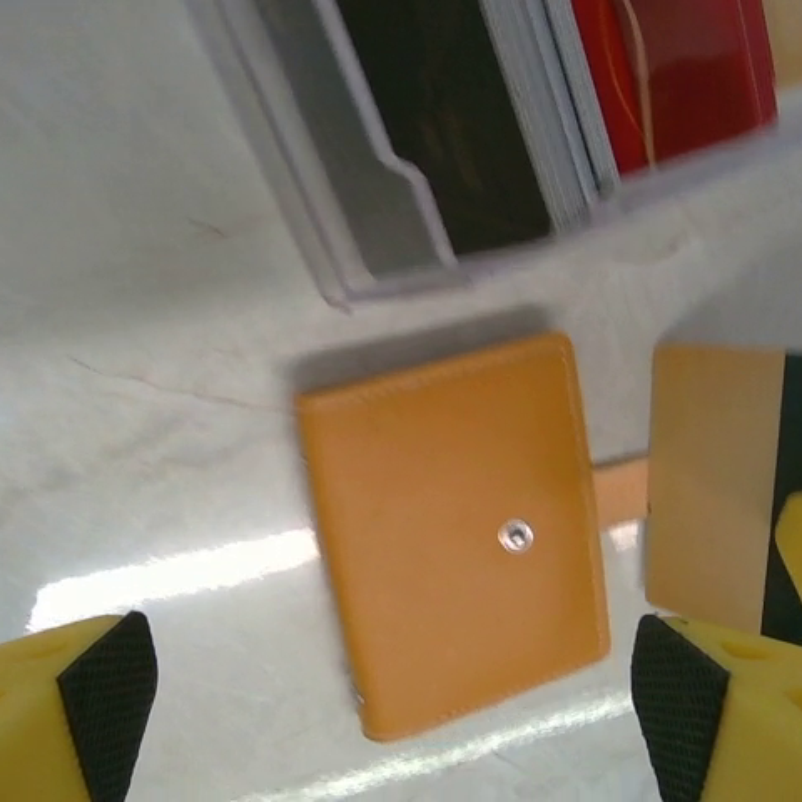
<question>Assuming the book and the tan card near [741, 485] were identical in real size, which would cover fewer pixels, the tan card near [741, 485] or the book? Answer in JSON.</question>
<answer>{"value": "the tan card"}</answer>
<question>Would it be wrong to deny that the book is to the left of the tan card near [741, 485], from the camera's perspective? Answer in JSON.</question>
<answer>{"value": "yes"}</answer>
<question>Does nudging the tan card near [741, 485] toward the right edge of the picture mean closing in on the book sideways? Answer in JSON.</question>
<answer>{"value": "no"}</answer>
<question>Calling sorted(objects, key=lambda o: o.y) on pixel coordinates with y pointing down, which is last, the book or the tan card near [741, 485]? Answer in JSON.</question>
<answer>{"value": "the tan card"}</answer>
